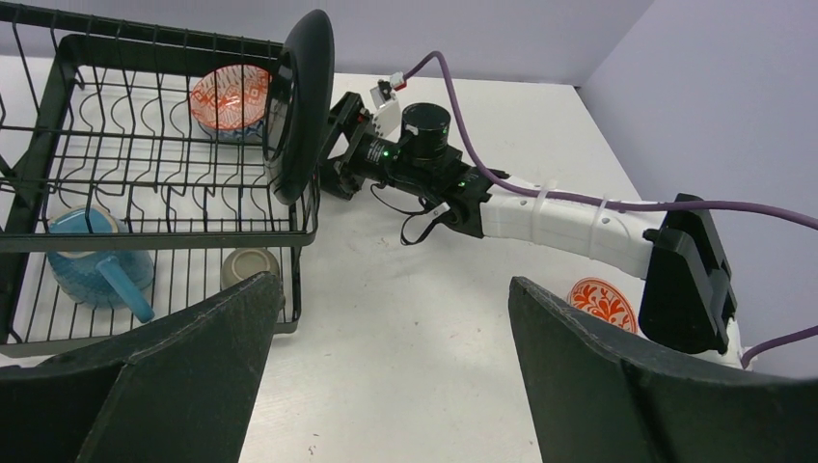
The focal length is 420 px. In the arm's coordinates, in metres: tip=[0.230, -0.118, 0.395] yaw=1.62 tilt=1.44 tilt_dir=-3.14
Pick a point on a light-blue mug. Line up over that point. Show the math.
Light-blue mug: pixel (103, 279)
Going straight down, the gripper lands at: (290, 423)
Error right in the picture ≈ -0.201 m
Error up in the picture ≈ 0.108 m
Picture right, in the arm's axes = (cos(yaw), sin(yaw)) = (cos(1.62), sin(1.62)) = (-0.049, 0.999)
Picture up, in the arm's axes = (-sin(yaw), cos(yaw)) = (-0.999, -0.049)
Move = error right × picture right + error up × picture up = -0.201 × (-0.049, 0.999) + 0.108 × (-0.999, -0.049) = (-0.098, -0.206) m
New position = tip + move = (0.230, -0.118) + (-0.098, -0.206) = (0.132, -0.324) m
Length of the move = √((-0.098)² + (-0.206)²) = 0.228 m
Lined up before the move (within 0.02 m)? 0.228 ≥ 0.02, so no
